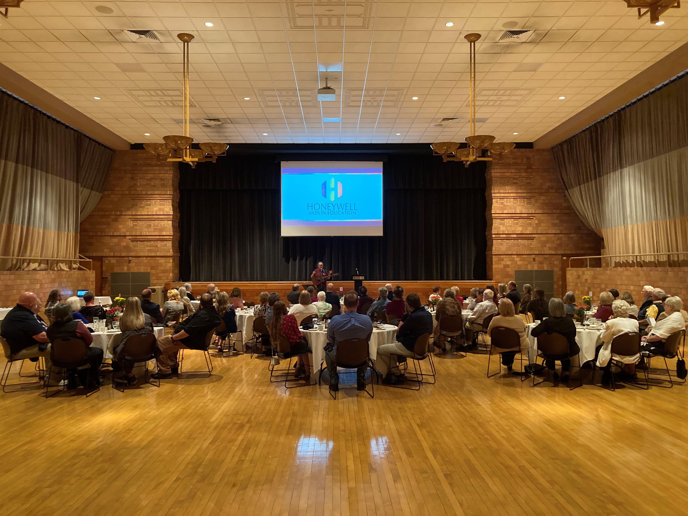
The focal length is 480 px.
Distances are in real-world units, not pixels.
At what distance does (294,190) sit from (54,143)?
6876 mm

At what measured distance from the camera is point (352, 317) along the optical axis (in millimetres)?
5891

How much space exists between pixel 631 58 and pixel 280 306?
26.8 feet

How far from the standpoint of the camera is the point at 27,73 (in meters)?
9.86

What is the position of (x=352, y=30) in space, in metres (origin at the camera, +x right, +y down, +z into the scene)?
(0.15, -3.79, 8.05)

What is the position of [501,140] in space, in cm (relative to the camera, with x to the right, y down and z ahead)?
(494, -368, 1516)

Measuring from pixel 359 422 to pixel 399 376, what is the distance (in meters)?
1.72

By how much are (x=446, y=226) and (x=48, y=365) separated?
44.5 ft

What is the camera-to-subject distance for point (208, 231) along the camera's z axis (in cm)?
1714

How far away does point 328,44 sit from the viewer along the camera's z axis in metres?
8.55

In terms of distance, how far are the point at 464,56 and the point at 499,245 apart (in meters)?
8.05

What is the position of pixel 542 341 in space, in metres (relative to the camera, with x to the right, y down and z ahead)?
(2.52, 1.06, 6.16)

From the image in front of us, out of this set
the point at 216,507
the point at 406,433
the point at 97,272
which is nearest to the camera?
the point at 216,507

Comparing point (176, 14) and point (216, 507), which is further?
point (176, 14)

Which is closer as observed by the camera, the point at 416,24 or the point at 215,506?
the point at 215,506

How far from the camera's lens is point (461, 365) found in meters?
7.88

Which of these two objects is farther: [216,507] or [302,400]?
[302,400]

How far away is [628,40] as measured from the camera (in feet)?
27.5

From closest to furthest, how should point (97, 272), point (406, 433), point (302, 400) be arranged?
1. point (406, 433)
2. point (302, 400)
3. point (97, 272)

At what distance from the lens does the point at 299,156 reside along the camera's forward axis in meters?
16.4

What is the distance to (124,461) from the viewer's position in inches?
159

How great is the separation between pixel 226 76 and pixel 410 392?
7426 millimetres

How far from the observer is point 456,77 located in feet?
33.0
